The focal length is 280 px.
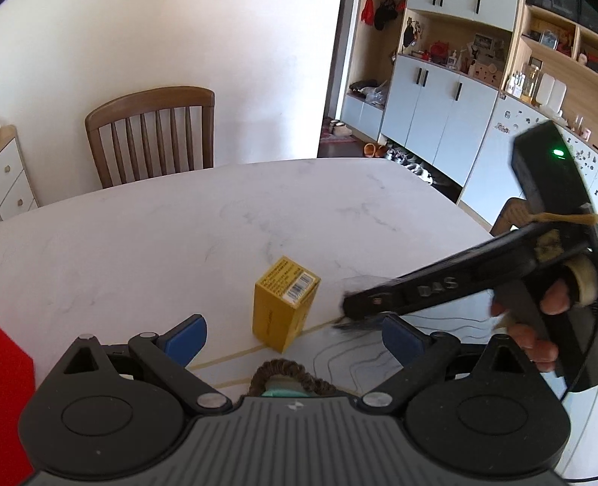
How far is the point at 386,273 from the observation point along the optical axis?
0.291 metres

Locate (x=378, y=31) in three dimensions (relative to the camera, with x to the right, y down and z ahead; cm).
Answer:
(83.9, -221.0, 226.3)

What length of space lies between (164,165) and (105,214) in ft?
2.343

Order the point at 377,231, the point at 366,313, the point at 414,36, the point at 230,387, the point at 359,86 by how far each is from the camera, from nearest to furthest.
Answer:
the point at 366,313 < the point at 230,387 < the point at 377,231 < the point at 414,36 < the point at 359,86

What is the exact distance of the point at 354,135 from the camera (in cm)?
273.7

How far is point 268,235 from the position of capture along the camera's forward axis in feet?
1.025

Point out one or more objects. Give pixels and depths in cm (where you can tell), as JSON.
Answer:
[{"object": "yellow carton", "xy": [285, 303], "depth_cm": 16.5}, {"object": "brown braided ring", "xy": [286, 371]}]

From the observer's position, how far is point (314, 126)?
4.036ft

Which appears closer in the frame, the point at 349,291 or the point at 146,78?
the point at 349,291

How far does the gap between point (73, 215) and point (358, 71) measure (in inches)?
118.83

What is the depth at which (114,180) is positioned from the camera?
838 millimetres

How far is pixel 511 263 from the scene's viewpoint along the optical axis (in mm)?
106

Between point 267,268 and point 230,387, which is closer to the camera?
point 230,387

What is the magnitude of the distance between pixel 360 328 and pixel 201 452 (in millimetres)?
210

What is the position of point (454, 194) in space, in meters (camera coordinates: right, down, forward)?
(1.218, -0.386, 1.966)

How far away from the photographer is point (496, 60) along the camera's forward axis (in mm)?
1381

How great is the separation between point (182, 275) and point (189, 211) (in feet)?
0.341

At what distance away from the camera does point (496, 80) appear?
4.552 feet
